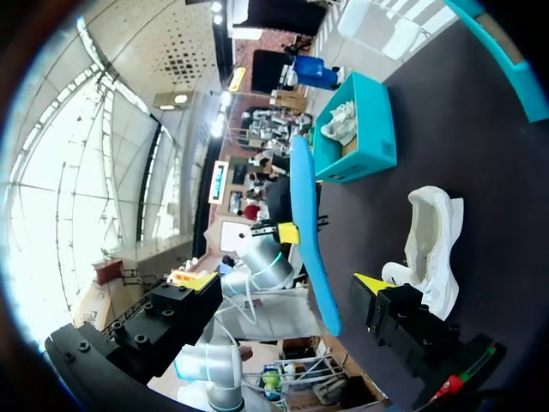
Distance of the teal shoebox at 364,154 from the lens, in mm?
The teal shoebox at 364,154 sits about 411mm away.
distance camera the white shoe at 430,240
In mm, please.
Close to 267mm.
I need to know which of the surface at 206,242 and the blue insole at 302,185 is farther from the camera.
Farther: the surface at 206,242
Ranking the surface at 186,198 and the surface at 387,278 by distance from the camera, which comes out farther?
My answer is the surface at 186,198.
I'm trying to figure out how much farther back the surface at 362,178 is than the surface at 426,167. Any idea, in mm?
284mm farther.
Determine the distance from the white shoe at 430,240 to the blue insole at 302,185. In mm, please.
Close to 286mm.
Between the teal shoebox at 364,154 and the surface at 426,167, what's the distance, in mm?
Around 166mm, point to point.
